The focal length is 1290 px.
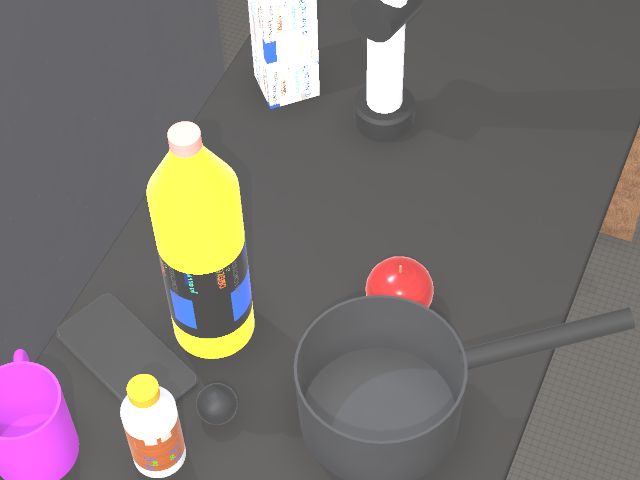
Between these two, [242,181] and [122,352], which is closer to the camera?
[122,352]

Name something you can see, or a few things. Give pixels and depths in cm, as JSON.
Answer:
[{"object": "bottle", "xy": [201, 246], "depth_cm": 121.9}, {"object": "phone", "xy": [123, 349], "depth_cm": 137.7}]

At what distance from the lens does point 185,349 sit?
1384mm

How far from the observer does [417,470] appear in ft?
4.166

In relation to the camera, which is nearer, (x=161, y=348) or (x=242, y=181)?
(x=161, y=348)

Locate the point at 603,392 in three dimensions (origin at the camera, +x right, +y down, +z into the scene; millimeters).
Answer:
(475, 256, 2154)

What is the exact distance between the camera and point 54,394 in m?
1.289

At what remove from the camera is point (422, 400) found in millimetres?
1336

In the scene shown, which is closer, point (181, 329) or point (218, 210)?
point (218, 210)

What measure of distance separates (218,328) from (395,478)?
239mm

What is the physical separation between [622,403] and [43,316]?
0.964 meters

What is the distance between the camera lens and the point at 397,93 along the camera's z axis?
152.1 cm

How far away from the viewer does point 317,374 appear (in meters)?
1.358

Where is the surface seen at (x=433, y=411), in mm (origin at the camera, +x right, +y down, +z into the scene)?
(117, 177, 1328)

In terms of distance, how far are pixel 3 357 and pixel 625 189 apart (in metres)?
1.089

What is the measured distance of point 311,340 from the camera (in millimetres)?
1300

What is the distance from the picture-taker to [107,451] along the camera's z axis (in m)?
1.313

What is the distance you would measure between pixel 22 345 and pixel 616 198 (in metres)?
1.051
